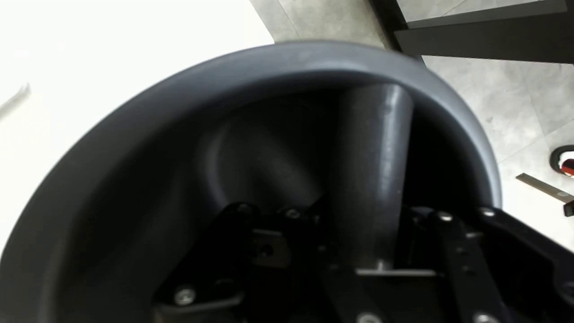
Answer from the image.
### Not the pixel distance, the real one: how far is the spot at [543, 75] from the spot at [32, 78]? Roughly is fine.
153cm

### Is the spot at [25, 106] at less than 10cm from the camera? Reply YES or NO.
NO

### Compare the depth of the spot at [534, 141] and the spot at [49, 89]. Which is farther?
The spot at [534, 141]

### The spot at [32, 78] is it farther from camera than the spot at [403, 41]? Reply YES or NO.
NO

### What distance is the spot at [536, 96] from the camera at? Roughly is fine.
125cm

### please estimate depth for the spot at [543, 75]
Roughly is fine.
123cm

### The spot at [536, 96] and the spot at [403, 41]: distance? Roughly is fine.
65cm

